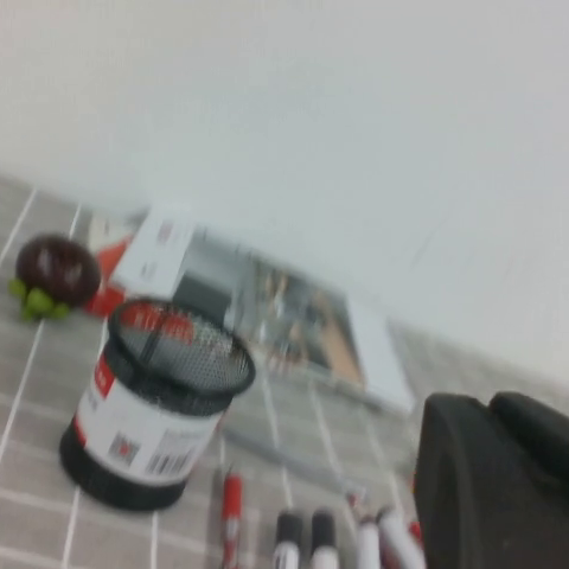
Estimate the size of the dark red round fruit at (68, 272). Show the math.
Actual span ≈ 6.3 cm
Opposite edges: (21, 252), (99, 286)
Span in pixels = √((99 − 21)² + (286 − 252)²) = 85 px
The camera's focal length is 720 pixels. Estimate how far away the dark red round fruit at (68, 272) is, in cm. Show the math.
Depth = focal length × actual span / span in pixels = 720 × 6.3 / 85 = 53.4 cm
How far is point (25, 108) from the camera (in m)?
0.714
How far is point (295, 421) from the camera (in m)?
0.563
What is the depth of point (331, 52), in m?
0.680
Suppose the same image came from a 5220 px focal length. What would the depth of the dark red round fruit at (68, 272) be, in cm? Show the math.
Depth = focal length × actual span / span in pixels = 5220 × 6.3 / 85 = 386.9 cm
